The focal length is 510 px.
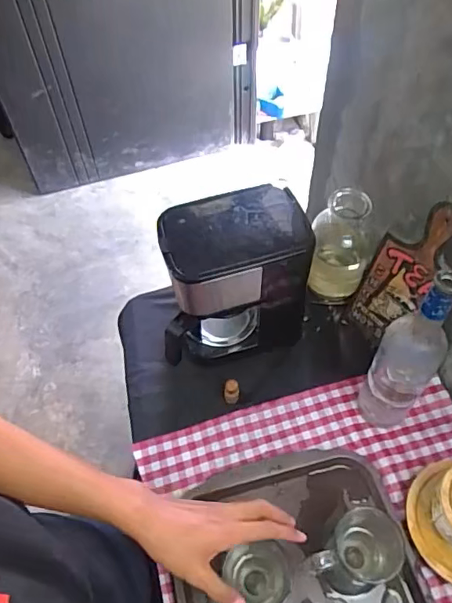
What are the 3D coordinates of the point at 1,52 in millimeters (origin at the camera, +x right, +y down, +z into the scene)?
(-673, -745, 1500)

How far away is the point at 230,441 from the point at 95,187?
156.4 cm

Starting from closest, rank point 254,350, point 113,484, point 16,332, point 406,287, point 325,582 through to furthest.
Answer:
point 113,484 < point 325,582 < point 406,287 < point 254,350 < point 16,332

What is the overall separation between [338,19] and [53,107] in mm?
1090

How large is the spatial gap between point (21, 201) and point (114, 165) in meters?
0.40

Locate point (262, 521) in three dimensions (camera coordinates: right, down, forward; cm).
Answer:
(3.8, 22.3, 52.9)

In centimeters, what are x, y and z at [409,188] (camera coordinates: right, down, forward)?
(29.2, -18.0, 80.0)

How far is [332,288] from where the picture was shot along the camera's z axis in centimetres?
91.3

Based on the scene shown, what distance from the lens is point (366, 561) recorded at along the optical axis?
0.63 metres

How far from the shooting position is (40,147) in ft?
6.16

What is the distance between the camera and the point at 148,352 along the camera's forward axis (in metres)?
0.86

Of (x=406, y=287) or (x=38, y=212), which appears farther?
(x=38, y=212)

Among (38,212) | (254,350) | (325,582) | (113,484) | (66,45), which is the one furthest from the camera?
(38,212)

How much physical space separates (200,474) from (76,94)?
1423 mm

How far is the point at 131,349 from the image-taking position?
87.8 centimetres

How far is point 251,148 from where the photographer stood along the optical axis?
2.36 m

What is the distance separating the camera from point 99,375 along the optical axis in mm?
1665

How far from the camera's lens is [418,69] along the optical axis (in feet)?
2.28

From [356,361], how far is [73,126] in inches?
56.26

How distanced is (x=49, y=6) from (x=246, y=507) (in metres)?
1.46

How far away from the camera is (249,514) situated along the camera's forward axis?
53.7 centimetres

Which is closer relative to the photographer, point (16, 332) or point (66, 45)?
point (66, 45)

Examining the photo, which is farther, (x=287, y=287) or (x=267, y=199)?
(x=287, y=287)
